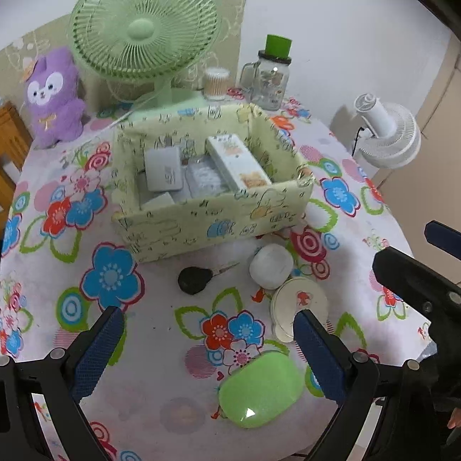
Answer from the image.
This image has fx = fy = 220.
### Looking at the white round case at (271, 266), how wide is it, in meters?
0.047m

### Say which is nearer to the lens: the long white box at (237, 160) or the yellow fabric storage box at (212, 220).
The yellow fabric storage box sits closer.

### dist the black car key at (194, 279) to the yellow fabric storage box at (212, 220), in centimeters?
It comes to 7.8cm.

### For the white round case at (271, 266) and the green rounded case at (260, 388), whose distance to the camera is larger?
The white round case, by depth.

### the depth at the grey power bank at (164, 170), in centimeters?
Roughly 26.0cm.

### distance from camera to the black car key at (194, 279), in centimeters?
Roughly 24.5cm from the viewpoint.

